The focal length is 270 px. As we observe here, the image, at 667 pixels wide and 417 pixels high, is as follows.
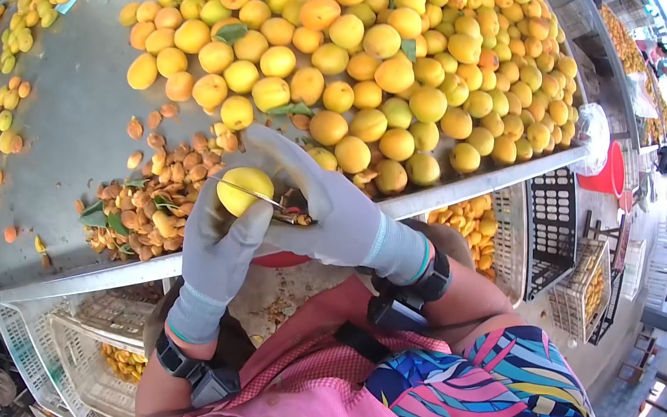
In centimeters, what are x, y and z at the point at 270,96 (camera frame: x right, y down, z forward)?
(-7.4, -13.2, 29.0)

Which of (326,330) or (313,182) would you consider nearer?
(313,182)

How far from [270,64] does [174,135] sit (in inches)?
6.37

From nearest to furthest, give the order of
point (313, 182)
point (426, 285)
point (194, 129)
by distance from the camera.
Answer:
point (313, 182) < point (426, 285) < point (194, 129)

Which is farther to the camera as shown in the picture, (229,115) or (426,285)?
(229,115)

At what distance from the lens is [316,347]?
359 millimetres

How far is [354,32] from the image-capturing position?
0.27 meters

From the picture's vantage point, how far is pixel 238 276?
0.21 meters

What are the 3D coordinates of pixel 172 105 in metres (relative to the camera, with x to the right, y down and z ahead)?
(-0.215, -0.137, 0.291)

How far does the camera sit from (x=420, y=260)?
23.0 cm

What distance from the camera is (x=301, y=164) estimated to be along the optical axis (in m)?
0.20

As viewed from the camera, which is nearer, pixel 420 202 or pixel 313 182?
pixel 313 182

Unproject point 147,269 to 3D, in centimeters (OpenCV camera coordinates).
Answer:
(-22.4, 7.5, 26.0)

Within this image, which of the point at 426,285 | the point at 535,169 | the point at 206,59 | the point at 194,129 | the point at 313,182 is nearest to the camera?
the point at 313,182

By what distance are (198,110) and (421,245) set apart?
0.32 meters

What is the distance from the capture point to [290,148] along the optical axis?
198 mm

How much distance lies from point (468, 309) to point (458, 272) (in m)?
0.05

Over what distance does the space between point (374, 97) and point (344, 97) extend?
4.3 centimetres

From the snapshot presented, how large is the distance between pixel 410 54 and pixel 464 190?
20.3 centimetres

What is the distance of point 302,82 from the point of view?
0.29 m

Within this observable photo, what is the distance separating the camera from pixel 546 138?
0.34m

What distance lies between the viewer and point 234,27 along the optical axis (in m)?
0.27

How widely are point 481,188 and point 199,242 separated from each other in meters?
0.35
